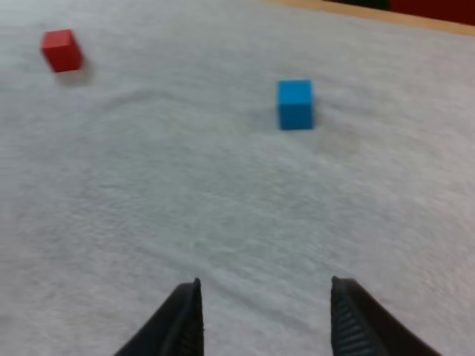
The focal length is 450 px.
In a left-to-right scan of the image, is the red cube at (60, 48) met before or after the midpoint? Before
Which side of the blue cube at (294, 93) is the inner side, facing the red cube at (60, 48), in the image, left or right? Left
